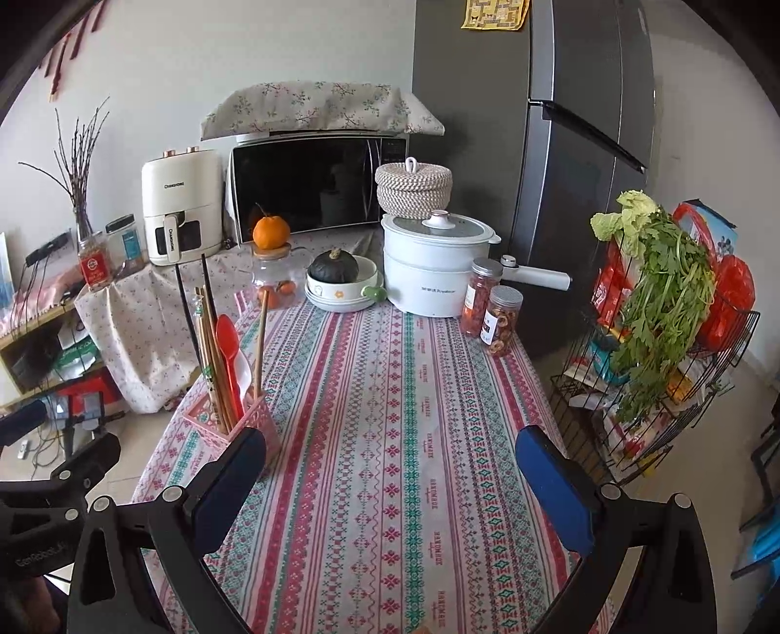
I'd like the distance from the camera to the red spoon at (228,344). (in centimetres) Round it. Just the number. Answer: 28
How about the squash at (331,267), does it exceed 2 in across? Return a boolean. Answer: true
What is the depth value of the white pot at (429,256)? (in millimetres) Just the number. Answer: 521
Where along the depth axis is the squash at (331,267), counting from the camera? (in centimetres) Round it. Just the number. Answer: 58
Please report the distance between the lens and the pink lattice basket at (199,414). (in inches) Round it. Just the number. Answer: 11
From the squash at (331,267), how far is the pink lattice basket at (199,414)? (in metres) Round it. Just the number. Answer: 0.39
